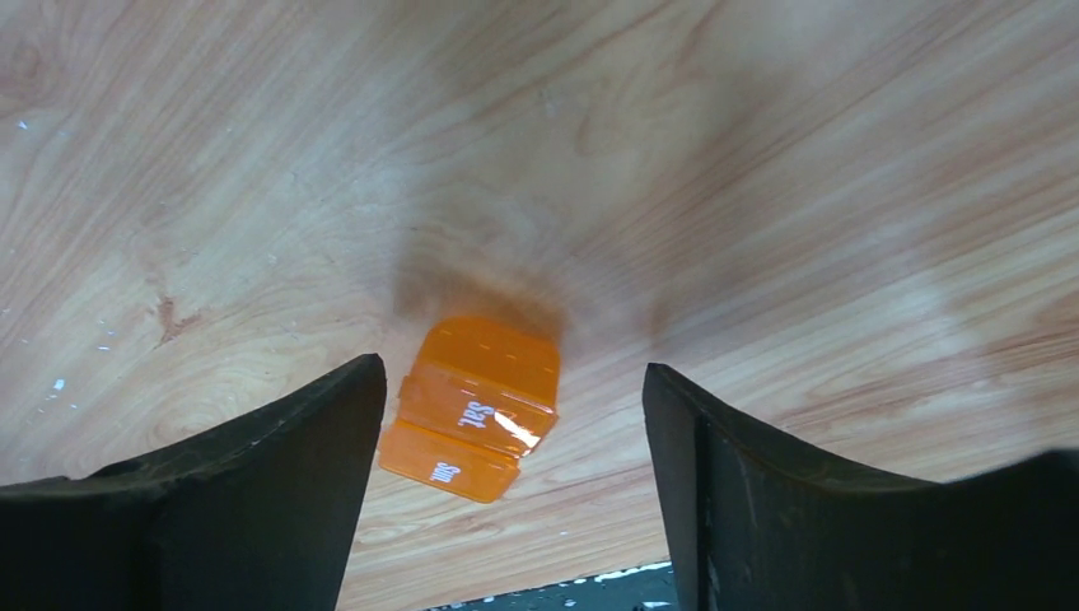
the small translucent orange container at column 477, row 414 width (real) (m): 0.040
